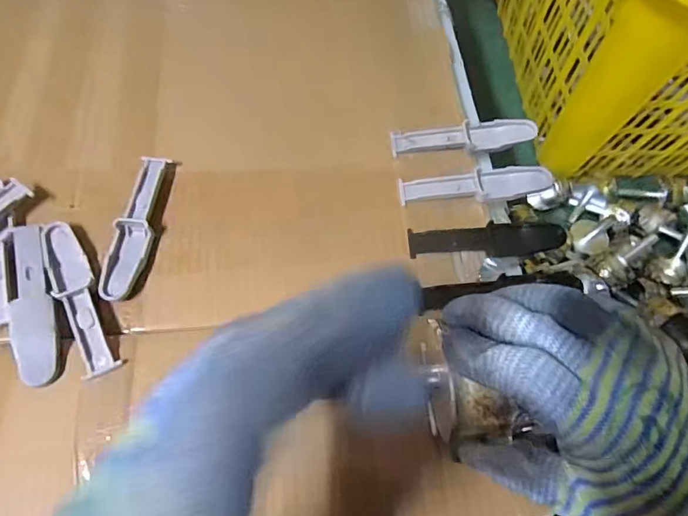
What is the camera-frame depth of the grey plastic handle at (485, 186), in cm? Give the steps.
Opposite edges: (399, 196), (554, 178)
Actual size across the line of sight ~ 10.9 cm
Apparent size = sqrt((554 - 399)**2 + (196 - 178)**2) = 156 px
Focal length ~ 460 px
Depth = focal length * actual size / apparent size = 460 * 10.9 / 156 = 32.1 cm
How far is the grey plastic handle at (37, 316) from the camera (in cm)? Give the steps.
Opposite edges: (20, 226), (40, 386)
Actual size across the line of sight ~ 9.6 cm
Apparent size = sqrt((40 - 20)**2 + (386 - 226)**2) = 161 px
Depth = focal length * actual size / apparent size = 460 * 9.6 / 161 = 27.4 cm
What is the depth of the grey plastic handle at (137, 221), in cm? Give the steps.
Opposite edges: (156, 158), (113, 301)
Actual size across the line of sight ~ 9.9 cm
Apparent size = sqrt((156 - 113)**2 + (301 - 158)**2) = 149 px
Depth = focal length * actual size / apparent size = 460 * 9.9 / 149 = 30.6 cm
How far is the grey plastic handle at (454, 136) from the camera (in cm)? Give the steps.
Opposite edges: (391, 145), (537, 131)
Actual size across the line of sight ~ 10.9 cm
Apparent size = sqrt((537 - 391)**2 + (145 - 131)**2) = 147 px
Depth = focal length * actual size / apparent size = 460 * 10.9 / 147 = 34.1 cm
